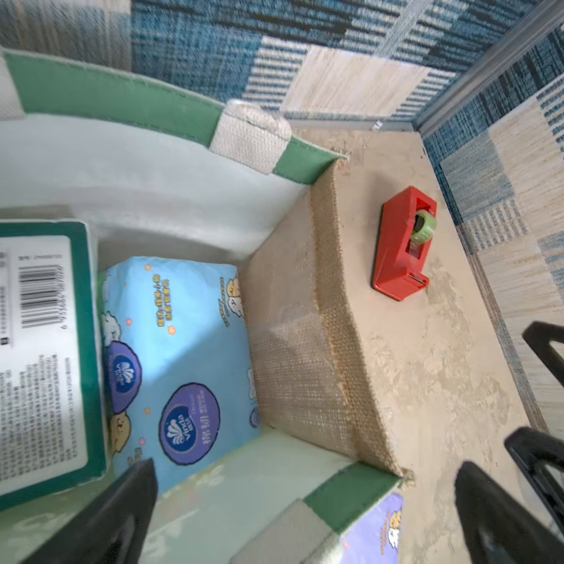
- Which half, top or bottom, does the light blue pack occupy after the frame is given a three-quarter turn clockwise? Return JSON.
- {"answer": "bottom"}
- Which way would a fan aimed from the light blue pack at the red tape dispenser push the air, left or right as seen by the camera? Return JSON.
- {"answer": "right"}
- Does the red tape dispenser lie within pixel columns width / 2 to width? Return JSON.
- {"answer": "yes"}
